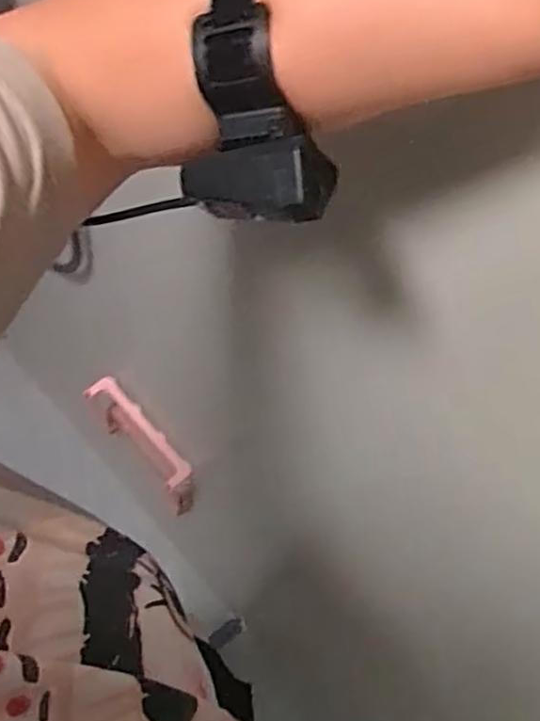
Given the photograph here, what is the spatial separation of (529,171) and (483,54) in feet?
0.322

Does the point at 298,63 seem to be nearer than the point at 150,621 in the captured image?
Yes

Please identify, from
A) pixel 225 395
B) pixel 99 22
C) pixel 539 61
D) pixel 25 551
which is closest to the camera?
pixel 539 61

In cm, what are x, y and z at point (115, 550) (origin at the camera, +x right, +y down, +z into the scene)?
(-7.8, 9.6, 35.9)

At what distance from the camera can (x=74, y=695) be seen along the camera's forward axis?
10.50 inches

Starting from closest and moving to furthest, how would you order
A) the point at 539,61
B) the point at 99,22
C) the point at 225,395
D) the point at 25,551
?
the point at 539,61 → the point at 25,551 → the point at 99,22 → the point at 225,395

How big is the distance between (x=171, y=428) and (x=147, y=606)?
0.790 metres

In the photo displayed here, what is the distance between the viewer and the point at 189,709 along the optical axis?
1.012 feet

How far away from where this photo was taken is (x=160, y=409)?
113.1 cm

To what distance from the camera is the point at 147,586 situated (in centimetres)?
35.9

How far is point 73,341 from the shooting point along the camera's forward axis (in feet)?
3.690

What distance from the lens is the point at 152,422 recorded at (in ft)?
3.738

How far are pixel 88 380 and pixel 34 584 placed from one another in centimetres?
87.7

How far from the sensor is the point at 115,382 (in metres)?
1.155

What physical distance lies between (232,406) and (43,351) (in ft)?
1.026

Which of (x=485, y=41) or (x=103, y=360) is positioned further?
(x=103, y=360)

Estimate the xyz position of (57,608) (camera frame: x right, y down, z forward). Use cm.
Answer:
(-8.9, 10.4, 29.7)

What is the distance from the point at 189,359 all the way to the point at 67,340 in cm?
19.8

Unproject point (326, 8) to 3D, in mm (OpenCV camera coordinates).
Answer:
(23, -142, 299)

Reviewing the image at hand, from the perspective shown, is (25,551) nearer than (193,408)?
Yes

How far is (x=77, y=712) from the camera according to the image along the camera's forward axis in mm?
264

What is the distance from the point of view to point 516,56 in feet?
0.898
